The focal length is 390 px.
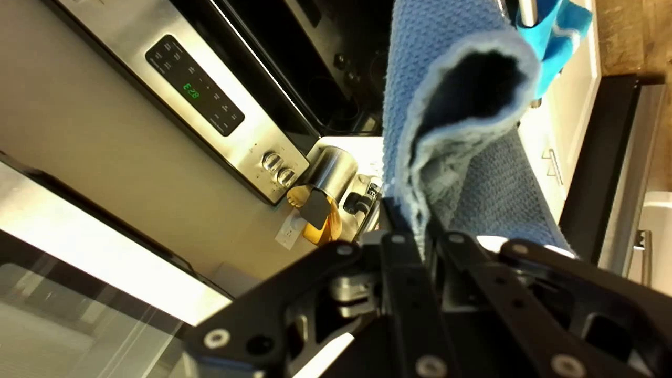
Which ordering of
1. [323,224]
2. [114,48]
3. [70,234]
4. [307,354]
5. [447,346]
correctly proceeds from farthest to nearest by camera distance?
[323,224] → [114,48] → [70,234] → [307,354] → [447,346]

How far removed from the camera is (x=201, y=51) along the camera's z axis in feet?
2.702

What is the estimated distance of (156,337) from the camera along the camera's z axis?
21.96 inches

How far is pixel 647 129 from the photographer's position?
1.367 m

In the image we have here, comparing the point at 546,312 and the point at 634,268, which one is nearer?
the point at 546,312

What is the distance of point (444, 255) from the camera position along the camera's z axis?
0.128 m

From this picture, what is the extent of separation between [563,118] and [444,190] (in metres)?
1.181

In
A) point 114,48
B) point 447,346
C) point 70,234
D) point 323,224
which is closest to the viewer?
point 447,346

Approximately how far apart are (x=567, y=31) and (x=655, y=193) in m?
0.877

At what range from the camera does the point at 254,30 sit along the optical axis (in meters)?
0.948

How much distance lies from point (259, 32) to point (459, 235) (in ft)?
3.109

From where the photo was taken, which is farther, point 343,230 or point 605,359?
point 343,230

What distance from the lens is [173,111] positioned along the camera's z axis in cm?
82.2

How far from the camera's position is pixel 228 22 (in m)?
0.897

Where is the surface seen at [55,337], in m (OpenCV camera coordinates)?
(-0.343, 0.180, 0.468)

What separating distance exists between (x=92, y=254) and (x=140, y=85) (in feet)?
1.411

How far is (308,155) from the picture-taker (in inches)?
47.01

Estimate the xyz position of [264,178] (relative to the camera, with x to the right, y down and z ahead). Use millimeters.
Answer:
(-192, -28, 1007)

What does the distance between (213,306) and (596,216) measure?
4.032ft

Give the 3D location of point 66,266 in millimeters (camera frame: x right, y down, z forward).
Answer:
(-327, 93, 465)

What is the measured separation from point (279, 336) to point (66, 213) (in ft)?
1.568

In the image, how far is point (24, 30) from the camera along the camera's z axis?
0.700 m

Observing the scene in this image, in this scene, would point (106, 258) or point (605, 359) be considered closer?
point (605, 359)
